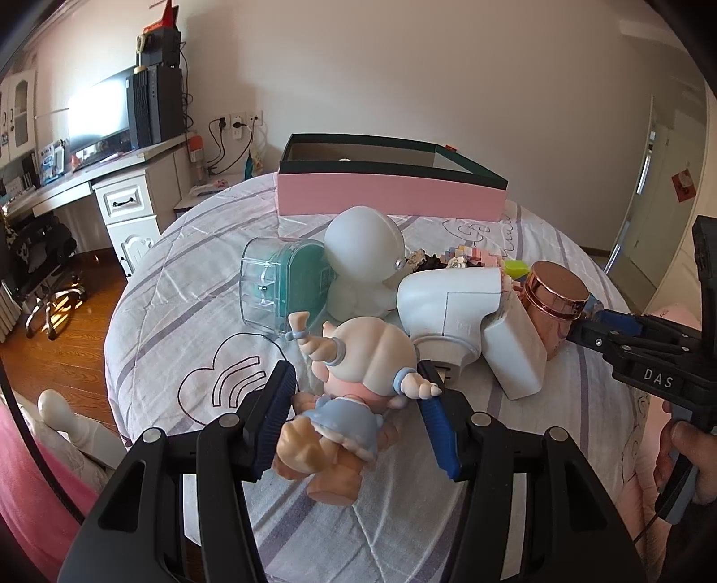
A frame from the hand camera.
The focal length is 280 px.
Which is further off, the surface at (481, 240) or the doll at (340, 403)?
the surface at (481, 240)
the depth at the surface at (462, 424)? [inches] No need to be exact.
~3 in
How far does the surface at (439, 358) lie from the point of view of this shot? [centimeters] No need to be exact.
~12 cm
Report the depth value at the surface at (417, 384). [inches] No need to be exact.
~4 in
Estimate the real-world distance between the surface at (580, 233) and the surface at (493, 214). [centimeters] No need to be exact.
~259 cm
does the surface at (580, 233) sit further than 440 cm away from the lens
no
